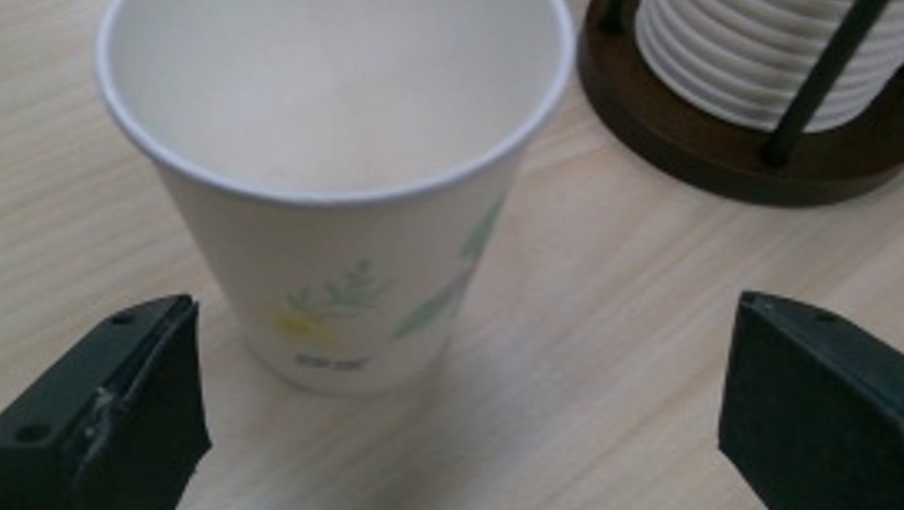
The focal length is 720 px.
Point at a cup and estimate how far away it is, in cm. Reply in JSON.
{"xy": [339, 38], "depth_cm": 14.7}
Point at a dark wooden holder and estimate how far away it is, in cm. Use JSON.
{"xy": [703, 150], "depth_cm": 19.7}
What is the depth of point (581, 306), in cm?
18.1
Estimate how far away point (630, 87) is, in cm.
20.9
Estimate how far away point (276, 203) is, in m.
0.10
